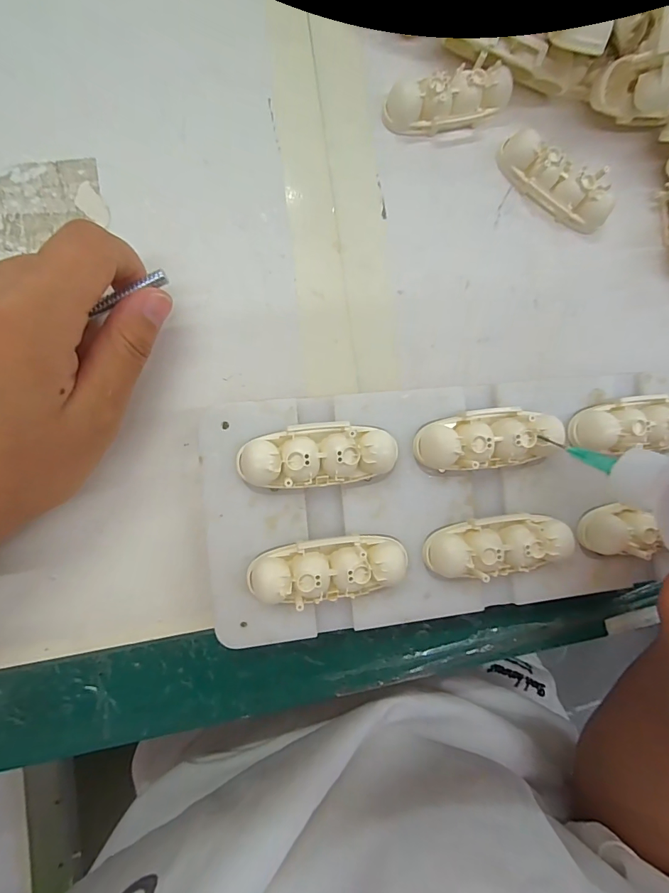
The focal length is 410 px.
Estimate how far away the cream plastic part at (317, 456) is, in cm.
16.7
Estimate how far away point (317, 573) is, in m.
0.158
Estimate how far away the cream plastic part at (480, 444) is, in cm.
17.7
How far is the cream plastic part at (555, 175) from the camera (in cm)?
20.4
